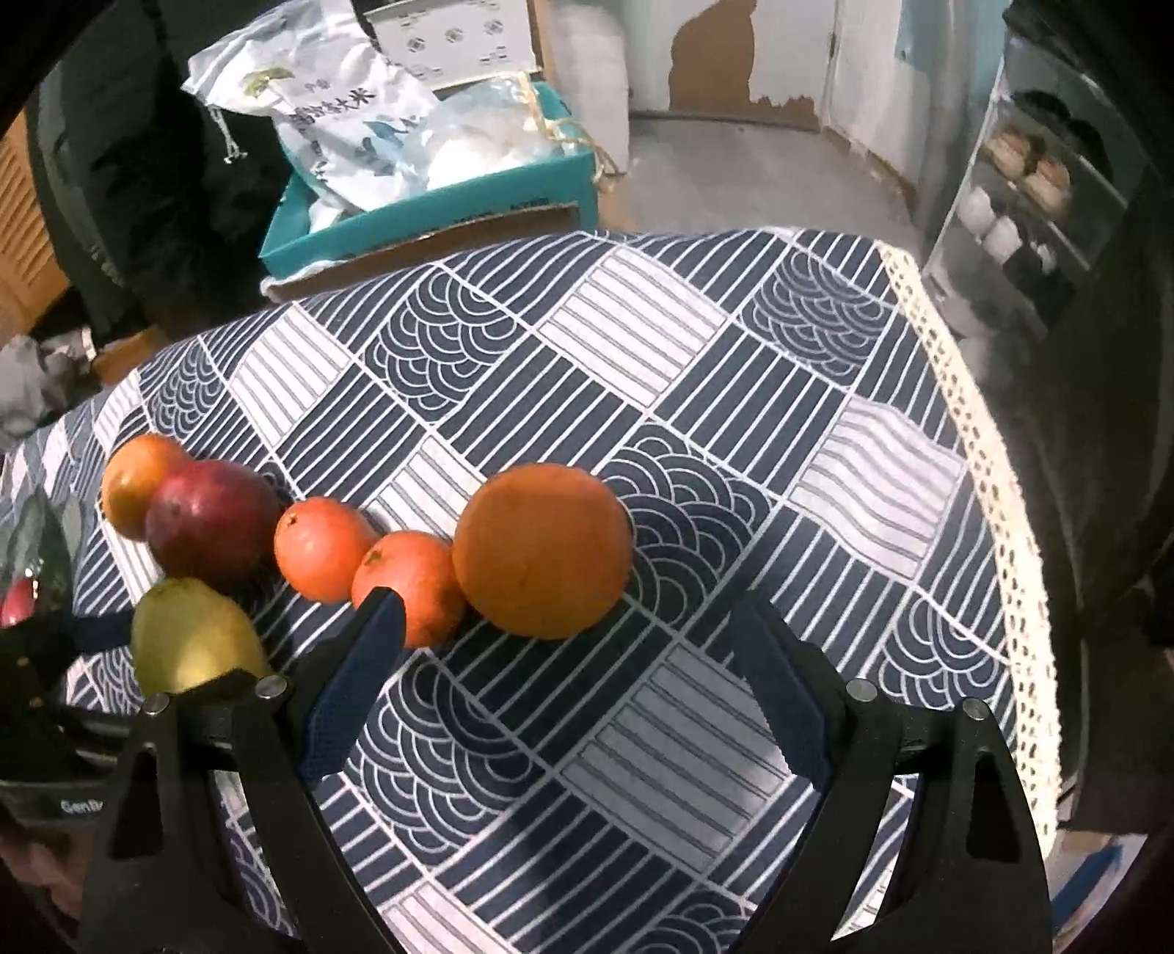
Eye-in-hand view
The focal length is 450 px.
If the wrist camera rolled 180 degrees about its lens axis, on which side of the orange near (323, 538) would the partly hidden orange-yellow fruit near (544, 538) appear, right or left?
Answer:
left
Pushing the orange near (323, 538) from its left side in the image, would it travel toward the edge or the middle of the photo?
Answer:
the middle
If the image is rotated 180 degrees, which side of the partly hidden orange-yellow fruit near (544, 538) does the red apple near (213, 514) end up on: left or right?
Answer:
right
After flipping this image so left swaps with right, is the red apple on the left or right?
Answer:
right
